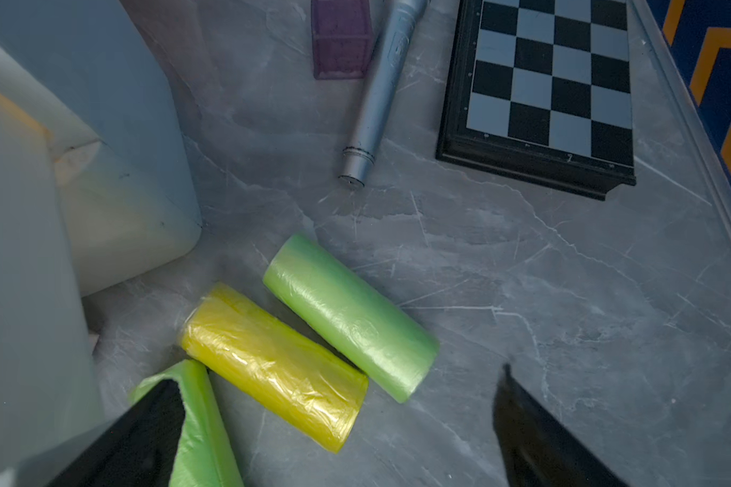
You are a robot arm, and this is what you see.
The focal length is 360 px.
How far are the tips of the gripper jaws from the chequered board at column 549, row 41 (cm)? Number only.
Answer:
37.6
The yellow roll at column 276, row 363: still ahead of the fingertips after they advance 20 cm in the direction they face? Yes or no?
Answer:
No
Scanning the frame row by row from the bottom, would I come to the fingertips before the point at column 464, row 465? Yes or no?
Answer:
No
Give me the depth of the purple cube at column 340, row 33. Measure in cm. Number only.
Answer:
32.8
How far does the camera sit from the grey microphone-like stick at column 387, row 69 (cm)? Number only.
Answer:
33.9
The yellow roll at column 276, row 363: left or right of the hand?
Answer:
left
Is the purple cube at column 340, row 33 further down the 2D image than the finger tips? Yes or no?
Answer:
No
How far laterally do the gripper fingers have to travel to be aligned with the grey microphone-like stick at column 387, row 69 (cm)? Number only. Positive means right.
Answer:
+4.7
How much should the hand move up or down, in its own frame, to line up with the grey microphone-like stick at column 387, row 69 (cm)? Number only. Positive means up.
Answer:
+3.4
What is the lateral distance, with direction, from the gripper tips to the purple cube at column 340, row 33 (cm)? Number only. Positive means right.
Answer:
+0.3
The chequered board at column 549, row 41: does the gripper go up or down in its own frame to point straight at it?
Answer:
up
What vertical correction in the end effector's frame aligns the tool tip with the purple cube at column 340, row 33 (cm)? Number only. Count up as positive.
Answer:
+6.3
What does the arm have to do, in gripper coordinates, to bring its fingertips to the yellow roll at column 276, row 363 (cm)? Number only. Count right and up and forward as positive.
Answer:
(-4.1, -11.6, +10.6)
